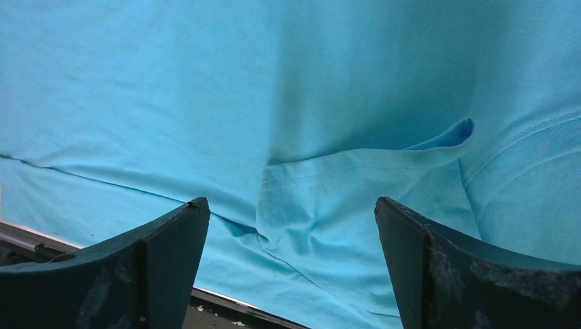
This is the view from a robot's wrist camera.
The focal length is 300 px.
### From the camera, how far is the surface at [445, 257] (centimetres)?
8cm

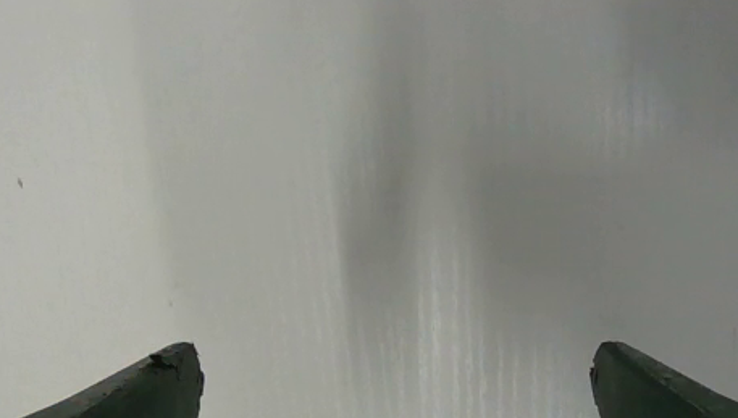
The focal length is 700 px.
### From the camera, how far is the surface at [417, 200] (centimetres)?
21cm

